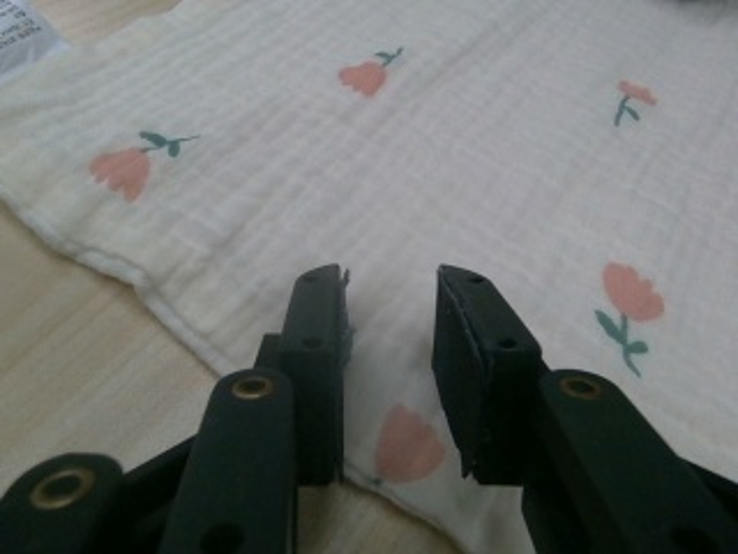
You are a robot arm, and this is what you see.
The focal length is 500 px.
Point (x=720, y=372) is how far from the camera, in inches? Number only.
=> 4.6
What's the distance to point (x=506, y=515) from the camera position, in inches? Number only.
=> 3.5
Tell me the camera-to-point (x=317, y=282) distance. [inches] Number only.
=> 3.6
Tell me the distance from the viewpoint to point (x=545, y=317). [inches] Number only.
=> 4.4
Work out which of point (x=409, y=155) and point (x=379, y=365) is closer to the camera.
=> point (x=379, y=365)
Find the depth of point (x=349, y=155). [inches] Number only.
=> 5.7
